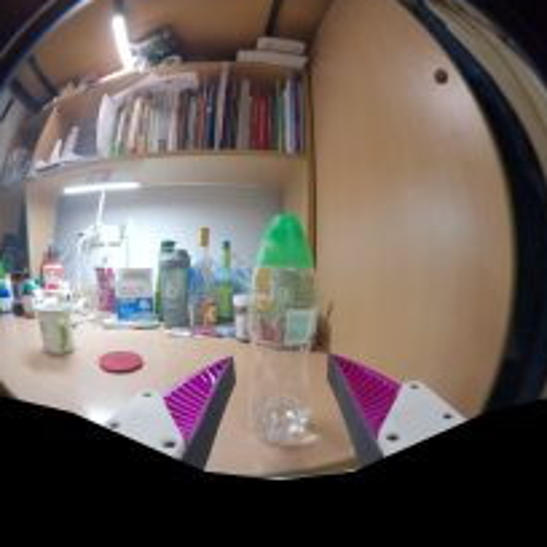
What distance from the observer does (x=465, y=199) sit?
0.508 feet

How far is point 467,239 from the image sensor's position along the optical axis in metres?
0.158

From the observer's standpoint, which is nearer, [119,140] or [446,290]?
[446,290]

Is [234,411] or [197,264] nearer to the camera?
[234,411]

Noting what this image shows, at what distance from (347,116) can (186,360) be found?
22.19 inches

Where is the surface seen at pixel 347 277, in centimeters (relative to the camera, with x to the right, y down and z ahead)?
(13.5, 0.8, 41.7)

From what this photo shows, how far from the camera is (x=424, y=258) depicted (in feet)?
0.730

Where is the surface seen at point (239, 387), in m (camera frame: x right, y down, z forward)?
(-0.051, 0.171, 0.321)

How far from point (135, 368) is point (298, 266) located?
0.338 m

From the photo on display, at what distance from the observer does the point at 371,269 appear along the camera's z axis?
338 mm

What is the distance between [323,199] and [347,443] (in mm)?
491

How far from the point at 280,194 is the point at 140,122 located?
0.591 metres

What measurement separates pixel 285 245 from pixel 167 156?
485mm

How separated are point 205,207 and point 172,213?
0.435ft

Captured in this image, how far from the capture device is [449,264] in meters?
0.186

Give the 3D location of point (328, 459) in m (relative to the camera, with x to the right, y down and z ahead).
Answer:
(0.051, 0.178, 0.164)

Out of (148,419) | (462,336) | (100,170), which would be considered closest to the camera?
(148,419)

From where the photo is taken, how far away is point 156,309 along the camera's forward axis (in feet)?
2.151

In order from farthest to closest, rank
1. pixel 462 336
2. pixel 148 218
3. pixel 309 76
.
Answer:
pixel 148 218
pixel 309 76
pixel 462 336

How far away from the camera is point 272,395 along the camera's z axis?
0.202 metres

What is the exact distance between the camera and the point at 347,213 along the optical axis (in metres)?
0.411

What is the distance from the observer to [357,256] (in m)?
0.378

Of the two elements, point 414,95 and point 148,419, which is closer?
point 148,419
